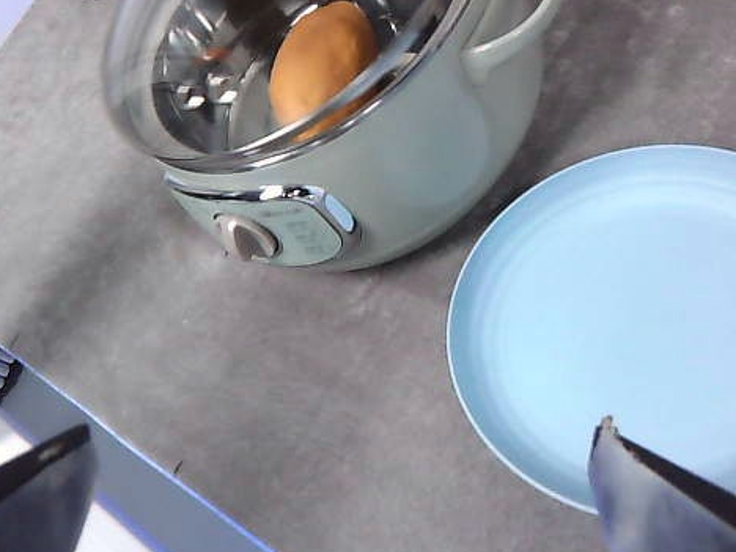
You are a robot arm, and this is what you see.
Please tell me the depth of the potato near (321, 63) as seen from the camera.
~42 cm.
Which is the far one, pixel (695, 305) or the perforated metal tray near (198, 88)?
The perforated metal tray near (198, 88).
Find the distance between pixel (22, 25) and the camera.
~82 cm.
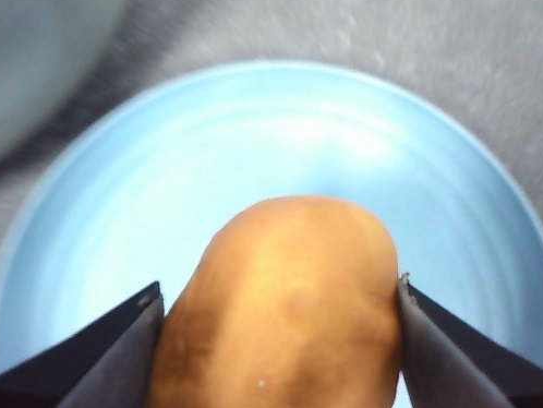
Please tell me the depth of pixel (309, 279) as seen from the camera.
~10 cm.
Which is the far one, the orange-brown potato near (281, 323) or pixel (75, 284)?
Pixel (75, 284).
Find the distance between pixel (308, 386) and the camera.
~9 cm.
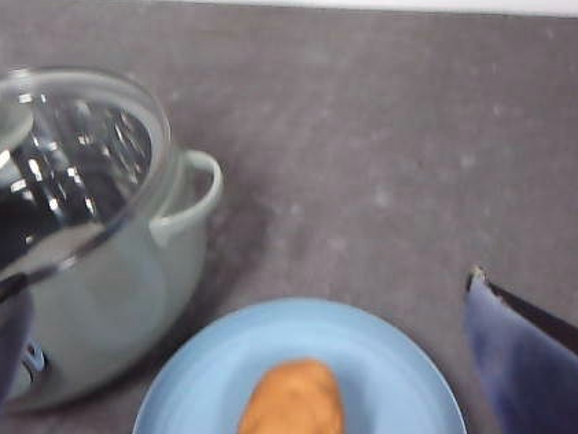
Please tell me the depth of the potato near (291, 419) as seen from the camera.
~35 cm.
Which is the far one, pixel (342, 125) or pixel (471, 383)?
Pixel (342, 125).
Find the distance between pixel (294, 105) and the camera.
~65 cm.
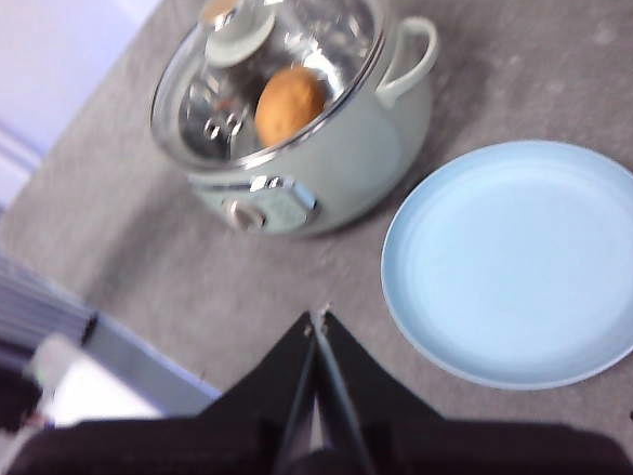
Please tell me the depth of the plate near (521, 258) as seen from the camera.
~38 cm.
Which is the far one, pixel (532, 313) or pixel (458, 29)?
Pixel (458, 29).
Find the distance between pixel (522, 207) and the camera.
~40 cm.
